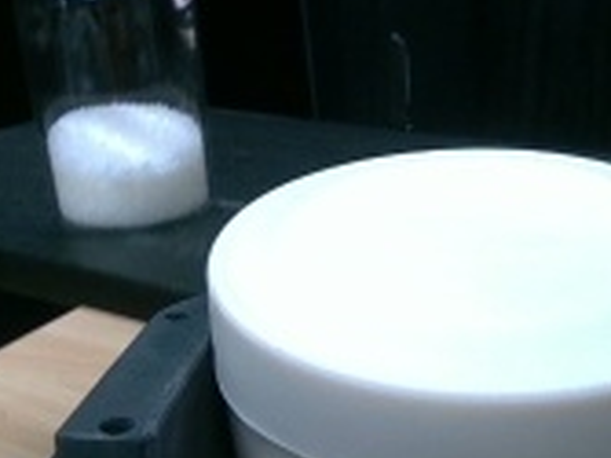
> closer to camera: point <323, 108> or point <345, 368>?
Point <345, 368>
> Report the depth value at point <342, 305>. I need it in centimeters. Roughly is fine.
~7 cm
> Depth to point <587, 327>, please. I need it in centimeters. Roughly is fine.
~7 cm
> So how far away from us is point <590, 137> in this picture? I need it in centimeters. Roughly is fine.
~225 cm
